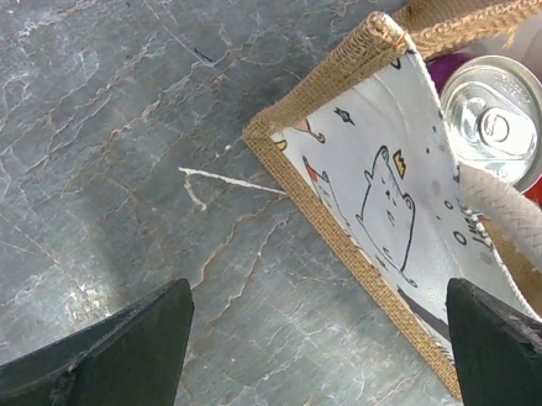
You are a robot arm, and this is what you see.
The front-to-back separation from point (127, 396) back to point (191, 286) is six inches.
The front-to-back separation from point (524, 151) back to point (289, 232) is four inches.
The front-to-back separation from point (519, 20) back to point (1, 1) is four inches.
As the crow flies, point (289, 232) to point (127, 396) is seven inches.
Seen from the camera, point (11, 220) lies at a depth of nine inches.
